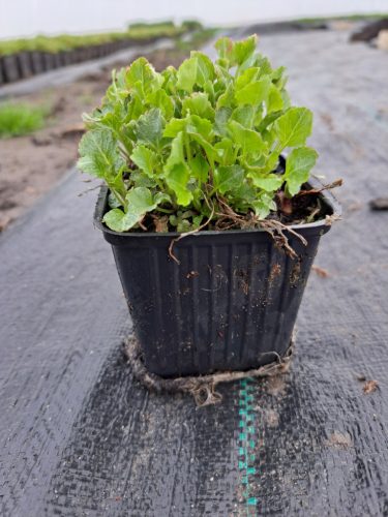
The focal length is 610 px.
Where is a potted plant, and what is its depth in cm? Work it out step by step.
Position in the image: (206, 207)
Edges: (194, 52), (225, 368)
Apparent size = √((225 − 194)² + (368 − 52)²) = 318 px
Real size ≈ 12.4 cm
Distance = focal length × real size / apparent size = 610 × 12.4 / 318 = 23.8 cm
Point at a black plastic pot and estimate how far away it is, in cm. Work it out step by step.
Position in the image: (212, 295)
Edges: (127, 299), (303, 289)
Apparent size = √((303 − 127)² + (299 − 289)²) = 176 px
Real size ≈ 7.2 cm
Distance = focal length × real size / apparent size = 610 × 7.2 / 176 = 25.0 cm
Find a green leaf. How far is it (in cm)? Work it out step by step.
Position in the image: (132, 211)
Edges: (110, 227), (151, 192)
Apparent size = √((151 − 110)² + (227 − 192)²) = 54 px
Real size ≈ 2.0 cm
Distance = focal length × real size / apparent size = 610 × 2.0 / 54 = 22.6 cm
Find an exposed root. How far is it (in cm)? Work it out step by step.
Position in the image: (202, 383)
Edges: (133, 374), (289, 368)
Apparent size = √((289 − 133)² + (374 − 368)²) = 156 px
Real size ≈ 6.9 cm
Distance = focal length × real size / apparent size = 610 × 6.9 / 156 = 27.0 cm
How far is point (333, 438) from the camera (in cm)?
24.7
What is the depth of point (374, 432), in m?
0.247
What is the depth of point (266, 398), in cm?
26.7
